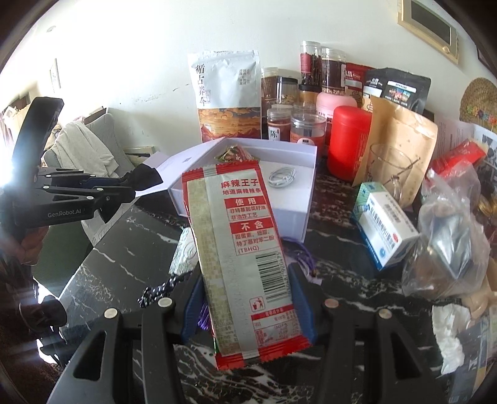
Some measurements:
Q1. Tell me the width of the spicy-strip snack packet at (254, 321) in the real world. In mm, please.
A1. 49 mm, roughly.

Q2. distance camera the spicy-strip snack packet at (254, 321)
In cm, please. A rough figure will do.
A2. 10 cm or so.

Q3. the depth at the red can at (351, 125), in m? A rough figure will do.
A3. Depth: 0.30 m.

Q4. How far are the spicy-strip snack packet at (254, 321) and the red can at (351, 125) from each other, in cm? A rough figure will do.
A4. I get 36 cm.

